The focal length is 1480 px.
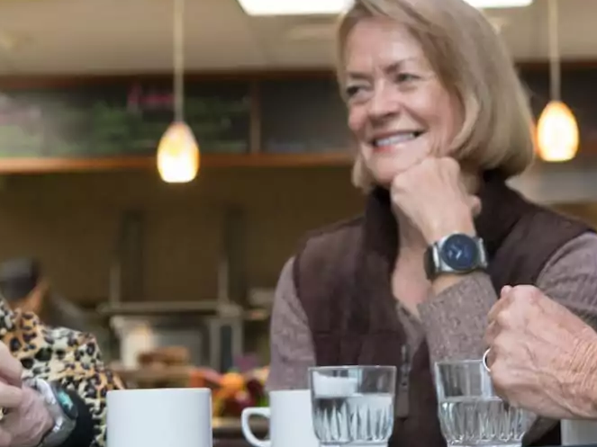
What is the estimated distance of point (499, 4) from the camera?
242 inches

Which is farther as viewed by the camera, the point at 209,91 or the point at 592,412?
the point at 209,91

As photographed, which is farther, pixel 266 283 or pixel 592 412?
pixel 266 283

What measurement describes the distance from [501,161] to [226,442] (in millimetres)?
1473

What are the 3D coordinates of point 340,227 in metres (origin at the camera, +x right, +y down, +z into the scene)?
(0.07, 0.01, 2.47)

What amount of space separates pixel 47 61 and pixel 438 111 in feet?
17.4

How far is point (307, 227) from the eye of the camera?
9.35 meters

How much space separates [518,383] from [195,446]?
1.39 ft

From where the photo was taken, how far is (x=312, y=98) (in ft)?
25.1

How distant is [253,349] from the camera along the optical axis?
357 inches

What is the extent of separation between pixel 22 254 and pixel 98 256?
1.59 feet

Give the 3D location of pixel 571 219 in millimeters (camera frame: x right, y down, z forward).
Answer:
(430, -6, 2309)

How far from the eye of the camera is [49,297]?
7142 mm

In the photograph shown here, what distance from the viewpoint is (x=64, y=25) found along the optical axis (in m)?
6.72

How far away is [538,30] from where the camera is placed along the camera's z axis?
22.1ft

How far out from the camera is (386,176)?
2375 mm

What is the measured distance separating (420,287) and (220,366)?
6.43 meters

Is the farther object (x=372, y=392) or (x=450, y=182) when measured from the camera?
(x=450, y=182)

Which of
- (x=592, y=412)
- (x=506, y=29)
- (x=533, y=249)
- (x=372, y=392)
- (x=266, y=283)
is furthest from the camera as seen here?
(x=266, y=283)

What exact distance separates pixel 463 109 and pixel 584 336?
1.08 meters

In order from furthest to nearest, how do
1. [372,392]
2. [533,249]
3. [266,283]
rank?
[266,283], [533,249], [372,392]

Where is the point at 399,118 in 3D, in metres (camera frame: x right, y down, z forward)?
(0.16, -0.17, 2.40)

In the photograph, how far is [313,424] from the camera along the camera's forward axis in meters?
1.70
